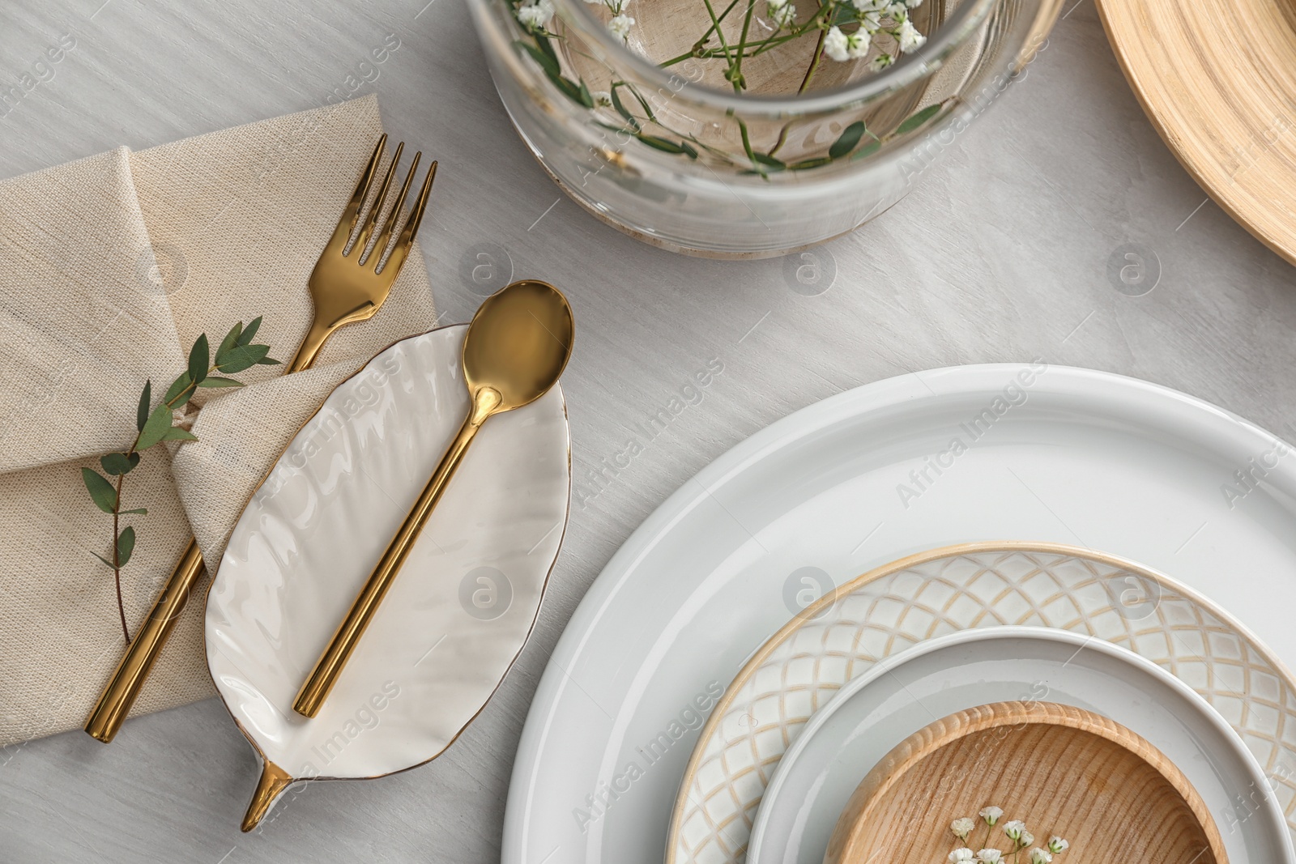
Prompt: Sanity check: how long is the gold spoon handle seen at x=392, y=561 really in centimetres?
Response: Approx. 11.5 centimetres

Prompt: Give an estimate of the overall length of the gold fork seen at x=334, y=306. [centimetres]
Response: Approx. 20.6 centimetres

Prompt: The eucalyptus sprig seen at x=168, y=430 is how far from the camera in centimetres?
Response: Approx. 31.4 centimetres

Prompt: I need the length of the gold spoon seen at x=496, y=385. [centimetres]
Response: Approx. 15.1 centimetres

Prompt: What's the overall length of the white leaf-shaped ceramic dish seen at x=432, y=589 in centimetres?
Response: Approx. 16.5 centimetres

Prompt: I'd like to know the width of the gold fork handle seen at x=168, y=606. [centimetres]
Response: Approx. 0.8 centimetres

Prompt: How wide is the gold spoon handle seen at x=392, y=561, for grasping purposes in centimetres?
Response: Approx. 0.6 centimetres

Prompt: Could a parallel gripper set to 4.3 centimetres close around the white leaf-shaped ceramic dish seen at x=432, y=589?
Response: No

